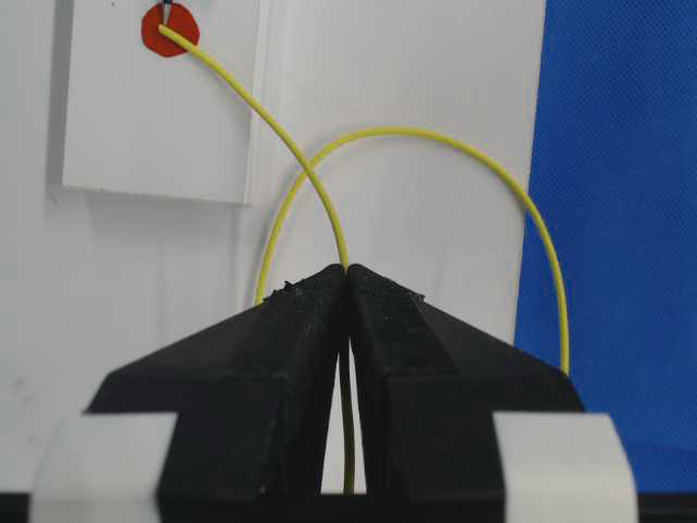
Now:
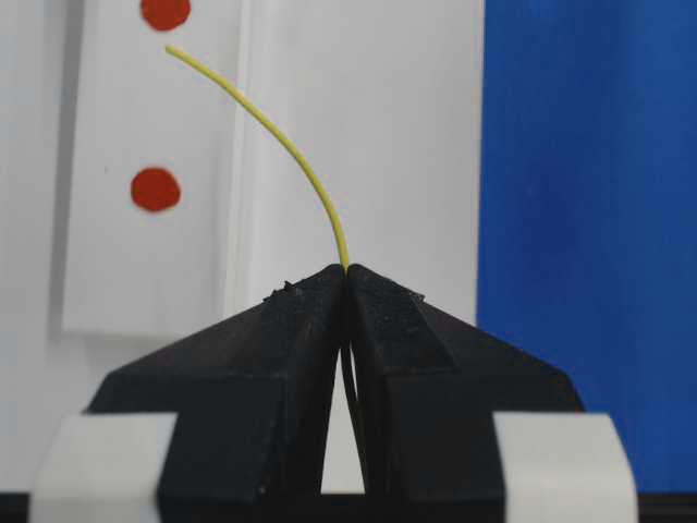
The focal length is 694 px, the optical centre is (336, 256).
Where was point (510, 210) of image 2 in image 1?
[570, 79]
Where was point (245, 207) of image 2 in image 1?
[272, 59]
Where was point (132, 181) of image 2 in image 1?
[143, 18]
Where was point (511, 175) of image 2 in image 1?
[574, 39]
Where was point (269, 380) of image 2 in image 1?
on the gripper
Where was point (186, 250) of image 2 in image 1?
[205, 101]
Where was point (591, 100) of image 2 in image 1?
out of view
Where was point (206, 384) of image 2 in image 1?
on the gripper
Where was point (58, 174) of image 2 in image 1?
[58, 15]
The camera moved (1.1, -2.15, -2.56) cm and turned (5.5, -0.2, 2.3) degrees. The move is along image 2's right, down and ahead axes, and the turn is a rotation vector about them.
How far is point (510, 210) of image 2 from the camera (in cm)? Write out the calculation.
In image 1: (570, 79)
Lens distortion: small
Without the rotation = (570, 79) rotated by (-5.5, 0.2, -2.3) degrees = (562, 139)
Shift in y = 139 − 210 = -71 px
Pixels from centre = 139 − 256 = -117 px
Depth = (focal length × move down − pixels from centre × move ahead) ÷ shift = (694 × (-2.15) − (-117) × (-2.56)) ÷ (-71) = (-1492.1 − 299.52) ÷ (-71) = -1791.62 ÷ (-71) = 25.2 cm
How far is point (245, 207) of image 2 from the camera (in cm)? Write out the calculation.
In image 1: (272, 59)
Lens distortion: small
Without the rotation = (272, 59) rotated by (-5.5, 0.2, -2.3) degrees = (269, 132)
Shift in y = 132 − 207 = -75 px
Pixels from centre = 132 − 256 = -124 px
Depth = (focal length × move down − pixels from centre × move ahead) ÷ shift = (694 × (-2.15) − (-124) × (-2.56)) ÷ (-75) = (-1492.1 − 317.44) ÷ (-75) = -1809.54 ÷ (-75) = 24.1 cm
